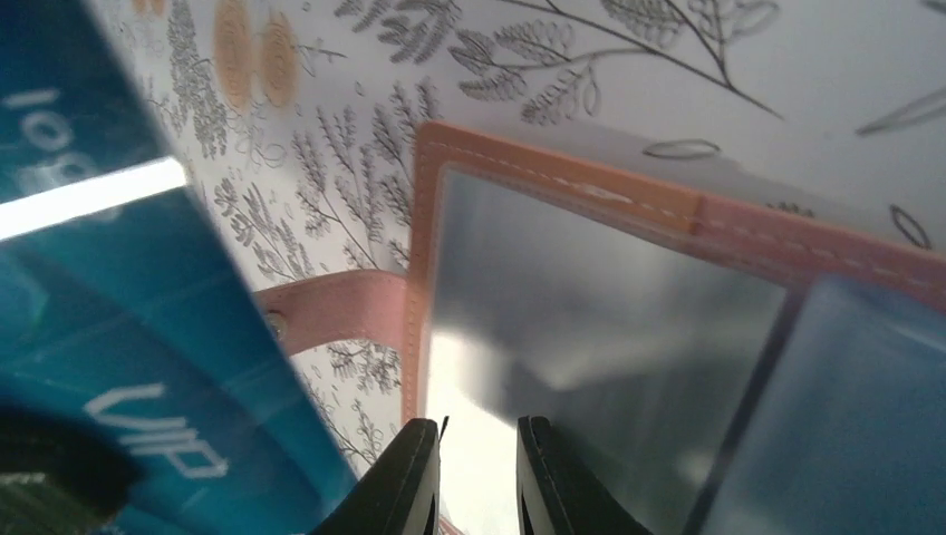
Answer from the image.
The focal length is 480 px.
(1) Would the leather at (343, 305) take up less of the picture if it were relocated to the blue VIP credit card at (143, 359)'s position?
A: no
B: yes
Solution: A
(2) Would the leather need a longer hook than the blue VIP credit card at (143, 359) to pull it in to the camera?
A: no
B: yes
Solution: B
